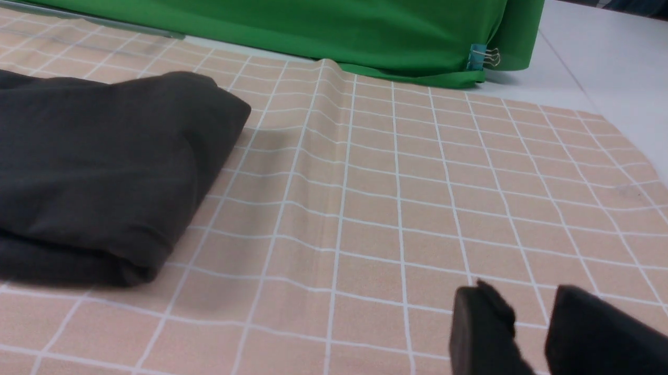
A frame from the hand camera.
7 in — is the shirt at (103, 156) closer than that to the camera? no
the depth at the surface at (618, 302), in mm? 319 mm
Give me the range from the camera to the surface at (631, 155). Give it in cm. 49.8 cm
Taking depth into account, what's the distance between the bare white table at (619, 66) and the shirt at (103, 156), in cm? 75.3 cm
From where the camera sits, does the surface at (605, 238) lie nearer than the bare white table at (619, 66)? yes
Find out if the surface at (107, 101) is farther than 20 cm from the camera yes
